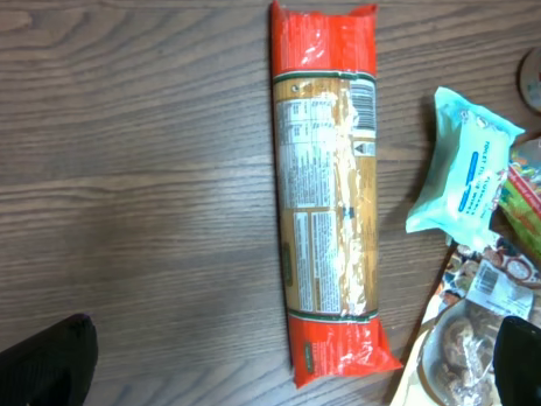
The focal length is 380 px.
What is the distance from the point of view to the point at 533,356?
0.243ft

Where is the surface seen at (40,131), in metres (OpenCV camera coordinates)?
(-0.167, -0.052, 0.283)

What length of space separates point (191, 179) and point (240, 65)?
9.8 cm

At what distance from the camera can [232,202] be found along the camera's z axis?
0.306 meters

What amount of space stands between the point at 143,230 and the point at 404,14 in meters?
0.285

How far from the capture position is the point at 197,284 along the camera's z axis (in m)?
0.304

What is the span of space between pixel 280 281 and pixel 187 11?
8.93 inches

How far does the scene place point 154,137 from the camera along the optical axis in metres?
0.295

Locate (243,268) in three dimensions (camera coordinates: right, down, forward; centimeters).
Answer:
(-2.2, 5.3, 30.9)

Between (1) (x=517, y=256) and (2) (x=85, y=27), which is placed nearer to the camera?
(2) (x=85, y=27)

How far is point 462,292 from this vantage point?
0.326m

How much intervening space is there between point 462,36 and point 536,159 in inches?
5.04

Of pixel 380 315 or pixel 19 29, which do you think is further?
pixel 380 315

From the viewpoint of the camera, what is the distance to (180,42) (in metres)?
0.296

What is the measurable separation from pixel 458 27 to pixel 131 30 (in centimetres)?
28.1

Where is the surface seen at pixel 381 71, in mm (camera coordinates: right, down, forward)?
(97, -113, 322)

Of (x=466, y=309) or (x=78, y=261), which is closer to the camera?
(x=78, y=261)

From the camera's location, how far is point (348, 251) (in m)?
0.276

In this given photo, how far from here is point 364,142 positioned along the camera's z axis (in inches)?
11.14

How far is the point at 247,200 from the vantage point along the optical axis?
12.12 inches

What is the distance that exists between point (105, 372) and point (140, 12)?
277 mm
